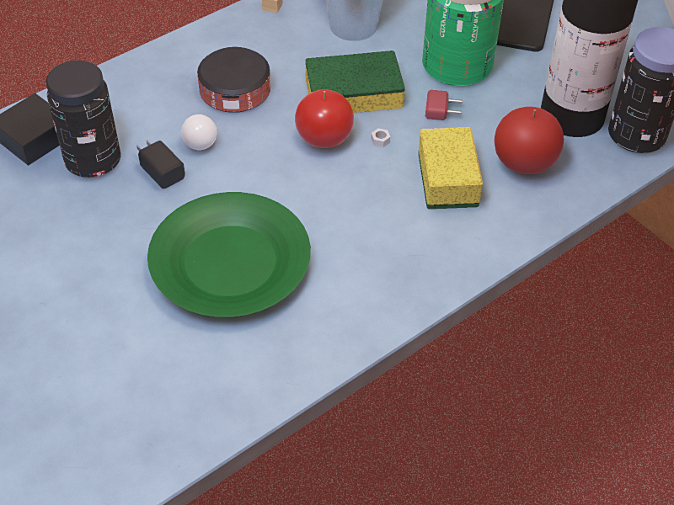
What is the depth value of the charger located at (x=161, y=164)?
45.9 inches, roughly.
What is the depth value of point (x=87, y=151)?
45.4 inches, roughly.
What is the depth value of the plate located at (x=228, y=254)?
44.0 inches, roughly.
What is the depth value of point (x=208, y=215)?
45.0 inches, roughly.
